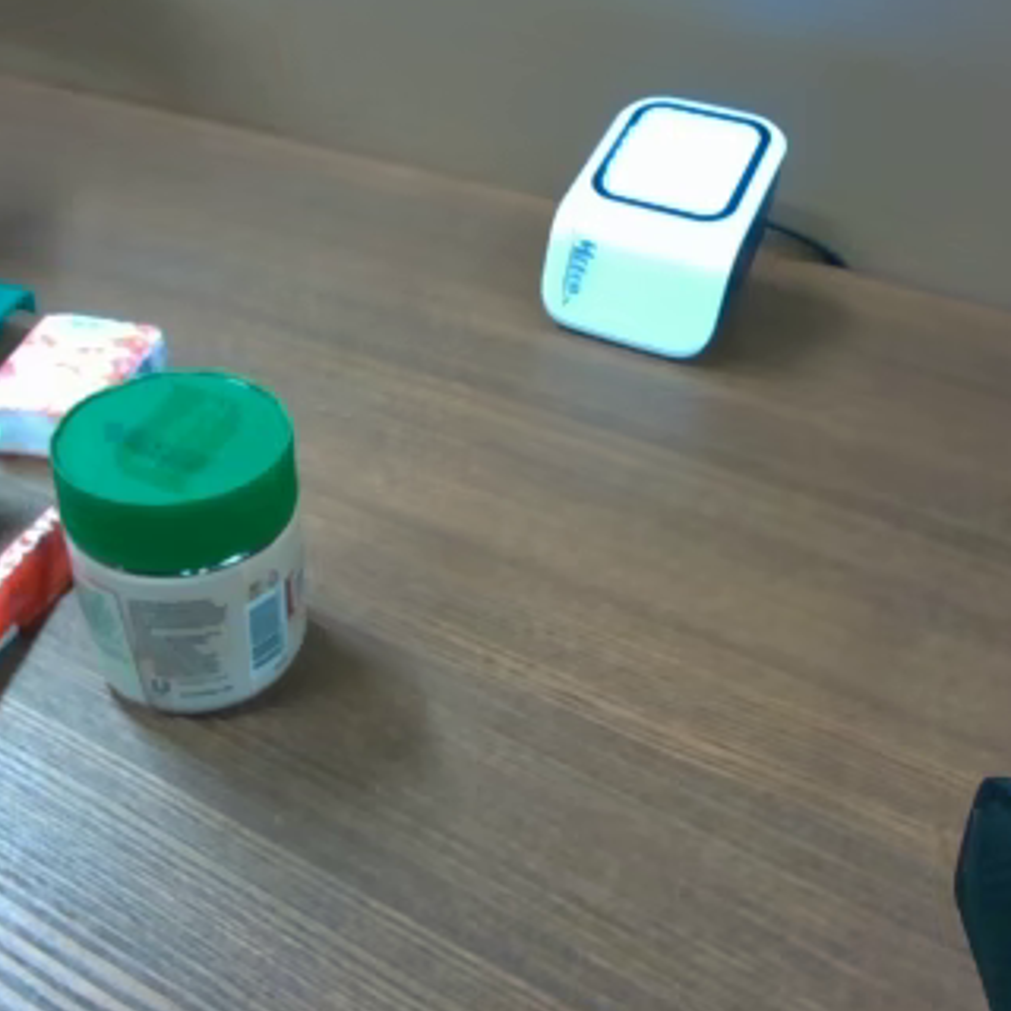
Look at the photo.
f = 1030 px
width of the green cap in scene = 60 mm
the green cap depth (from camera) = 274 mm
